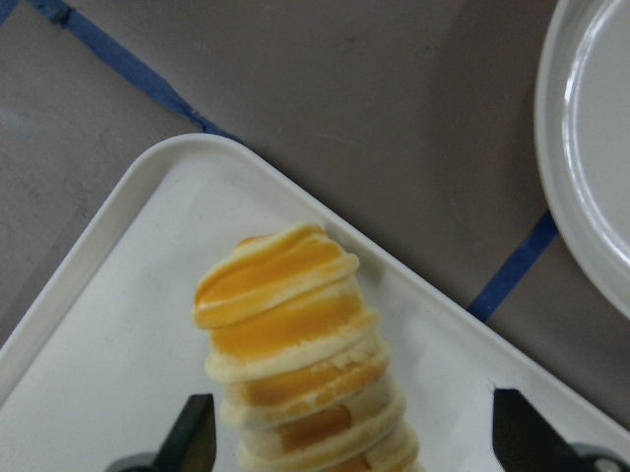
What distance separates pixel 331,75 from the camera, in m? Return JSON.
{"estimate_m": 0.190}
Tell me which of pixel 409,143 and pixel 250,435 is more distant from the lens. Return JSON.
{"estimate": "pixel 409,143"}
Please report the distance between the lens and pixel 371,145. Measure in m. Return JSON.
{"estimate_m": 0.191}
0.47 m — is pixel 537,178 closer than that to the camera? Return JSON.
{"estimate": true}
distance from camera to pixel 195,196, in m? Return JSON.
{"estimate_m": 0.190}
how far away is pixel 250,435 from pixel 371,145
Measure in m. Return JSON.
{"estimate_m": 0.120}
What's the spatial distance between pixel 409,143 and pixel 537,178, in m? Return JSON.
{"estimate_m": 0.056}
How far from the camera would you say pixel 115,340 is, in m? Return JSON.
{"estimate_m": 0.194}
